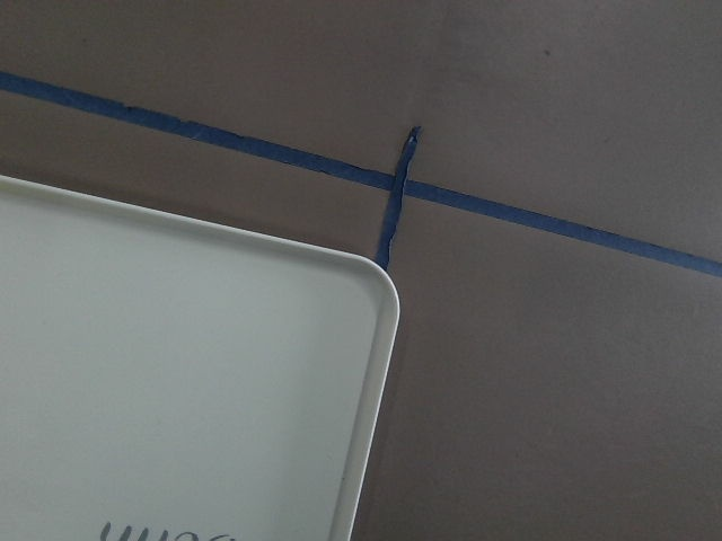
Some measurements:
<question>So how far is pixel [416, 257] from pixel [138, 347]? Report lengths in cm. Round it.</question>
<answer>18 centimeters</answer>
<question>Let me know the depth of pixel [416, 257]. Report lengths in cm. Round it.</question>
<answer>33 centimeters</answer>
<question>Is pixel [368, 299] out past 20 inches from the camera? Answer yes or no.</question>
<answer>no</answer>
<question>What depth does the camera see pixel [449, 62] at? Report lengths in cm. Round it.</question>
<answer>34 centimeters</answer>
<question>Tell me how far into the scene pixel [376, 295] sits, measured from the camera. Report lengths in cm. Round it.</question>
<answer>33 centimeters</answer>
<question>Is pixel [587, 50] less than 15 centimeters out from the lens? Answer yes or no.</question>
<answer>no</answer>
